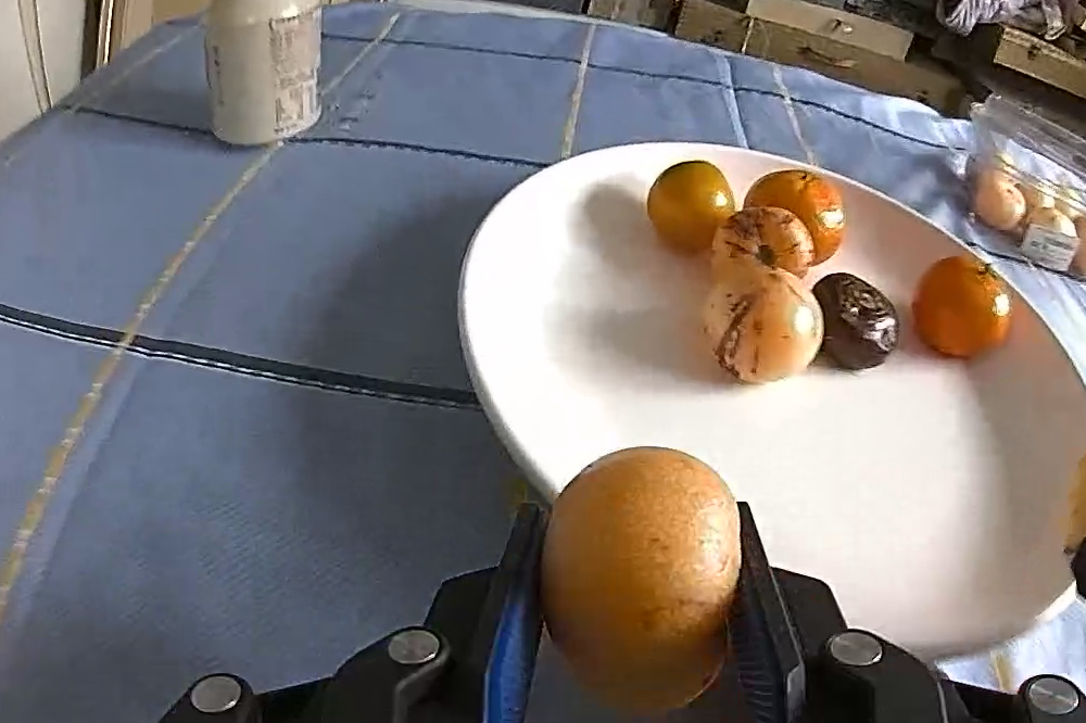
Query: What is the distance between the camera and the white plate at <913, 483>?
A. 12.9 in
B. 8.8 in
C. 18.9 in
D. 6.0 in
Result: B
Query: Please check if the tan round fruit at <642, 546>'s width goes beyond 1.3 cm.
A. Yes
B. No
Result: A
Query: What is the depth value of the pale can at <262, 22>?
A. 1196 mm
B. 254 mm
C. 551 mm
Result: B
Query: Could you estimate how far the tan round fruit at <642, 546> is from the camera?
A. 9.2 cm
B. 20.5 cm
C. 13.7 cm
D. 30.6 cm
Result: A
